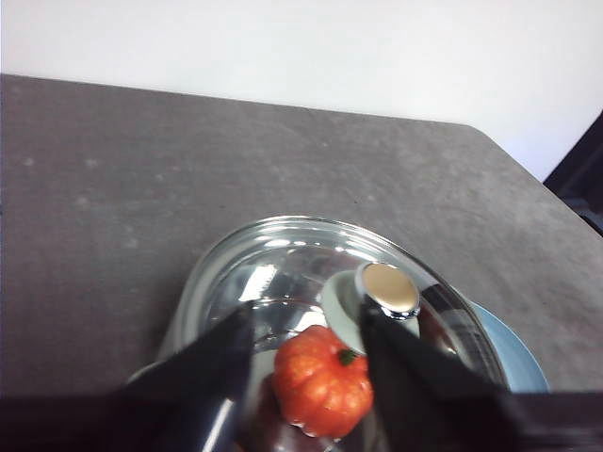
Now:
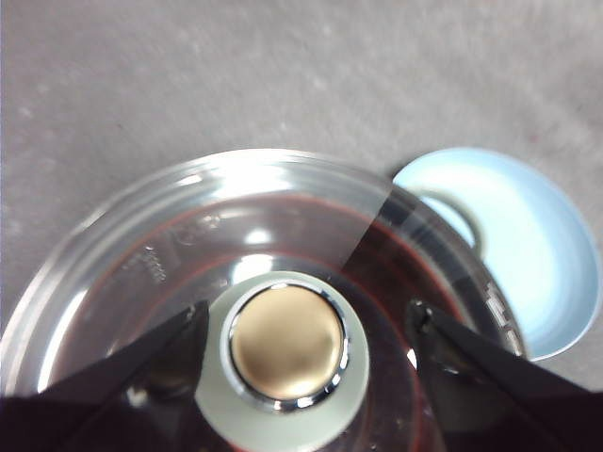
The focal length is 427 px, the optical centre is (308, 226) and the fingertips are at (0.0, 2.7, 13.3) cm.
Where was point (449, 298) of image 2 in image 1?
[445, 331]
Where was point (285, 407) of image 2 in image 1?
[395, 313]
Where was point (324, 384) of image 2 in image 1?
[413, 310]
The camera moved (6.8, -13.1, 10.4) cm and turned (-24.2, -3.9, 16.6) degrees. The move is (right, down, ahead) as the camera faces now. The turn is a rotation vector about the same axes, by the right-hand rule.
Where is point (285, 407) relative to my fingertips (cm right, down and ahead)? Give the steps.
In image 1: (395, 313)
Lens distortion: small
Corrected for the turn = (395, 313) rotated by (24.2, 3.9, -16.6) degrees = (423, 98)
Shift in y = 98 − 407 = -309 px
Pixels from centre = 98 − 226 = -128 px
Depth = (focal length × move down − pixels from centre × move ahead) ÷ shift = (427 × (-13.1) − (-128) × 10.4) ÷ (-309) = (-5593.7 − (-1331.2)) ÷ (-309) = -4262.5 ÷ (-309) = 13.8 cm
Right of the camera = (x − centre x) × depth ÷ focal length = (285 − 308) × 13.8 ÷ 427 = -0.7 cm
Down from the camera = (y − centre y) × depth ÷ focal length = (407 − 226) × 13.8 ÷ 427 = 5.8 cm
From the fingertips = (right, down, depth) − fingertips = (-0.7, 5.8, 13.8) − (0.0, 2.7, 13.3) = (-0.7, 3.1, 0.5) cm
Between the fingers? no
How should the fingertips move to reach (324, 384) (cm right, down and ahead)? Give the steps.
In image 1: (413, 310)
Lens distortion: small
Corrected for the turn = (413, 310) rotated by (24.2, 3.9, -16.6) degrees = (441, 89)
Shift in y = 89 − 384 = -295 px
Pixels from centre = 89 − 226 = -137 px
Depth = (focal length × move down − pixels from centre × move ahead) ÷ shift = (427 × (-13.1) − (-137) × 10.4) ÷ (-295) = (-5593.7 − (-1424.8)) ÷ (-295) = -4168.9 ÷ (-295) = 14.1 cm
Right of the camera = (x − centre x) × depth ÷ focal length = (324 − 308) × 14.1 ÷ 427 = 0.5 cm
Down from the camera = (y − centre y) × depth ÷ focal length = (384 − 226) × 14.1 ÷ 427 = 5.2 cm
From the fingertips = (right, down, depth) − fingertips = (0.5, 5.2, 14.1) − (0.0, 2.7, 13.3) = (0.5, 2.5, 0.8) cm
Between the fingers? no
